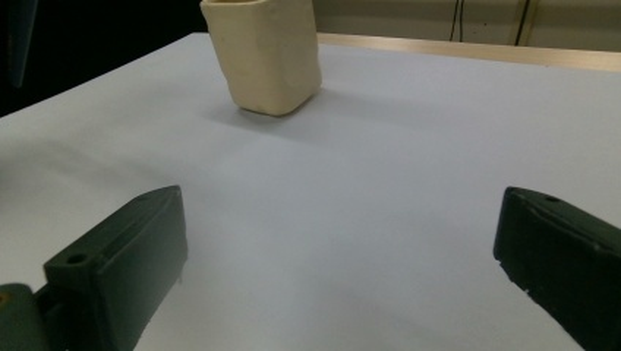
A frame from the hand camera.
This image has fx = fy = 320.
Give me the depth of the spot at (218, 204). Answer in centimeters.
roughly 23.8cm

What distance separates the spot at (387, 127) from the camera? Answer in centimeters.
roughly 28.0cm

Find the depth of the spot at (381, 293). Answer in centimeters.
roughly 16.7cm

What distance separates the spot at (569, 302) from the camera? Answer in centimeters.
roughly 6.9cm

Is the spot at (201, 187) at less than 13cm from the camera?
no

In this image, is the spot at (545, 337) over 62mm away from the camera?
yes

